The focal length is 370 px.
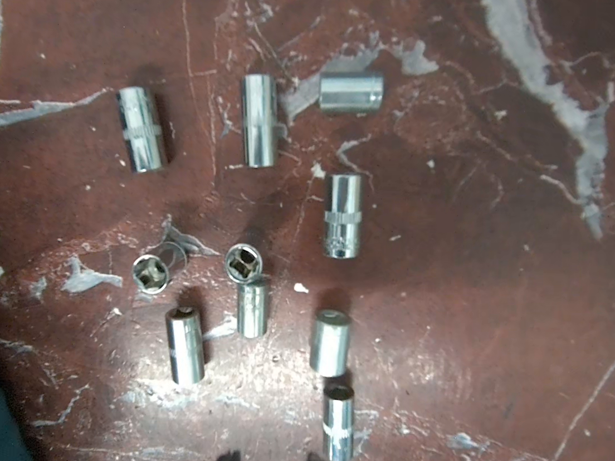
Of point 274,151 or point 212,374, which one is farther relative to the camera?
point 212,374

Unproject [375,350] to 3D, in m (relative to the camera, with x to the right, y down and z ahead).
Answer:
(0.025, 0.043, 0.146)

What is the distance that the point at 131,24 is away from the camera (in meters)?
0.125

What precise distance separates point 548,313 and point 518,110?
66mm

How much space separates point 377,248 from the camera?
0.138 m

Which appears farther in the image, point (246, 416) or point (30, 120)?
point (246, 416)

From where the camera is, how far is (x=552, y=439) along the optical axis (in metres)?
0.151

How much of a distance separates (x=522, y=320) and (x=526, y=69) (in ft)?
0.257

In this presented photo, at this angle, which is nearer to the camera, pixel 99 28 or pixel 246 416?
pixel 99 28

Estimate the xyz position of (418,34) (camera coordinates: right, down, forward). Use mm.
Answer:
(33, -56, 126)

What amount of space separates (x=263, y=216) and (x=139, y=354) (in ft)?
0.250

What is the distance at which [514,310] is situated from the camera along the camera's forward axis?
0.142m

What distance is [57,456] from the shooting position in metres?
0.157

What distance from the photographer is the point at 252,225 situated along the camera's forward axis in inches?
5.40

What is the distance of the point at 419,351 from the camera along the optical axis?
145mm

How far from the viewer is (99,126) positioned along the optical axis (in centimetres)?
13.1

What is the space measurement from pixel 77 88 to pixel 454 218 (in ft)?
0.455

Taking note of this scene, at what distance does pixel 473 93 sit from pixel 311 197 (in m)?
0.059

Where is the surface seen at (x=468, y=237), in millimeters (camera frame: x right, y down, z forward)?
(55, 3, 137)

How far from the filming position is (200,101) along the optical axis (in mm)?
129

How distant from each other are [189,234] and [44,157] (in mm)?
60
